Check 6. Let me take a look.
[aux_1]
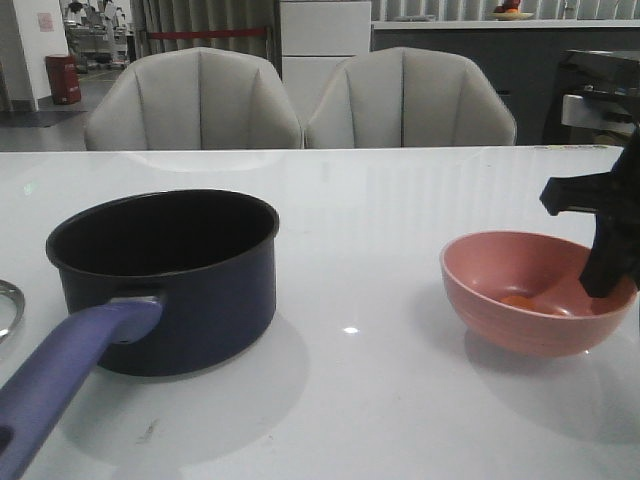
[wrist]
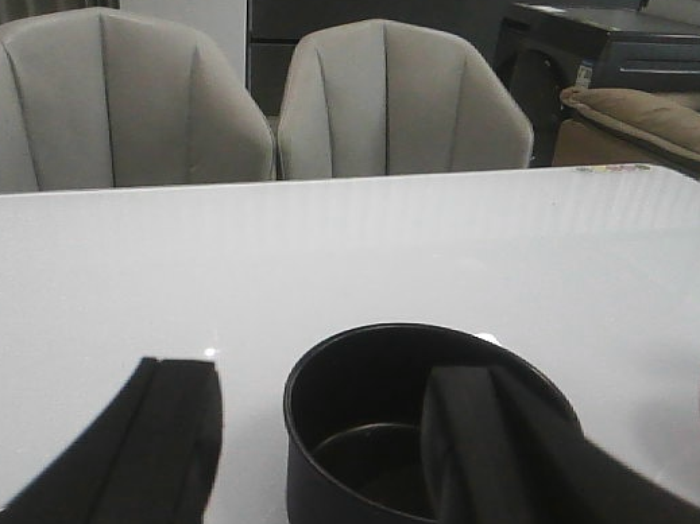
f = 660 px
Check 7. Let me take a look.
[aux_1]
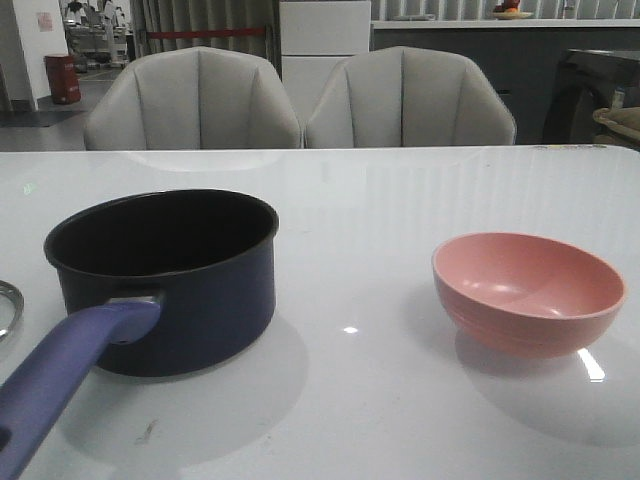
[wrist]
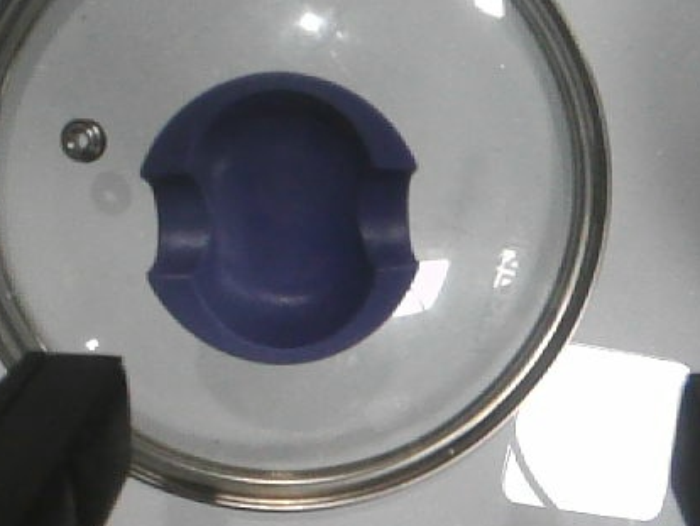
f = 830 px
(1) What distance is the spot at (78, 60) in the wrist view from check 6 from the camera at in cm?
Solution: 104.9cm
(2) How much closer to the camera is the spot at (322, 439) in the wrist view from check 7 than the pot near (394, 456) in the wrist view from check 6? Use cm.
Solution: 22.2cm
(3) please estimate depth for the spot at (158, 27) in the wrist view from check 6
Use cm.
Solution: 108.5cm
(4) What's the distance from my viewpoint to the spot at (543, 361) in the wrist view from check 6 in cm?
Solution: 58.9cm
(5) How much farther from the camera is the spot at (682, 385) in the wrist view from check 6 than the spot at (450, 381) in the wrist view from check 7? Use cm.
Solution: 33.0cm
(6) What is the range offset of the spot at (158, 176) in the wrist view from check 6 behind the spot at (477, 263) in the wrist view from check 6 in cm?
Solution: 37.4cm
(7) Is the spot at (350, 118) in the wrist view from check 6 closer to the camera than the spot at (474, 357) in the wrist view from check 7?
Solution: no
